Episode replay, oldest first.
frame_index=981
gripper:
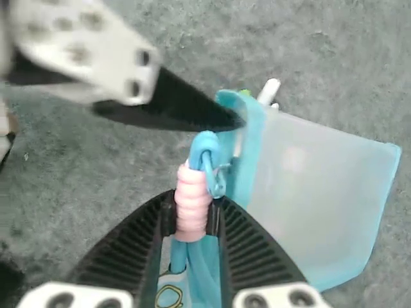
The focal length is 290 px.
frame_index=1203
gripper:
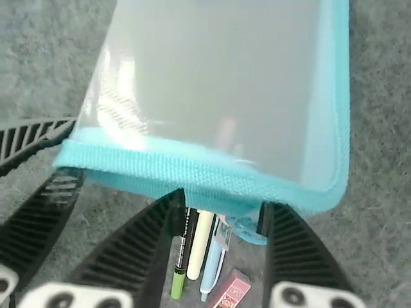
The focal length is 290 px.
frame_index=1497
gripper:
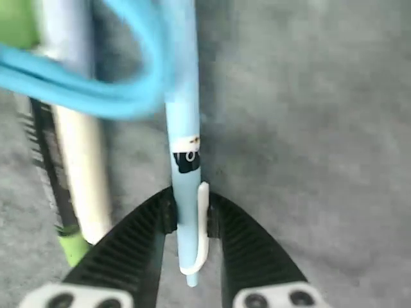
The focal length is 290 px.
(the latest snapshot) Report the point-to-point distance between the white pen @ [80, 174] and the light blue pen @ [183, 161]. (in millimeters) 41 mm
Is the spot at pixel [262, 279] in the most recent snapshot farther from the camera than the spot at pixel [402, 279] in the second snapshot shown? no
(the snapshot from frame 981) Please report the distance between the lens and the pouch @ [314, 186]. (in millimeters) 267 mm
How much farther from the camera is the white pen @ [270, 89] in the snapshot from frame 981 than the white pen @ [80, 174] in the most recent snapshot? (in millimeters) 169 mm
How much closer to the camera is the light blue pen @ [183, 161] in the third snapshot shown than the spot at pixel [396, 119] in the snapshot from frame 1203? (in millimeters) 149 mm
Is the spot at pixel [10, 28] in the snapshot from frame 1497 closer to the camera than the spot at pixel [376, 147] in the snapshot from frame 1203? yes
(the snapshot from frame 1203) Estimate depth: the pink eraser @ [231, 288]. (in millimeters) 256 mm
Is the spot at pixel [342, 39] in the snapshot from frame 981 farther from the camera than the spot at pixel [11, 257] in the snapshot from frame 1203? yes
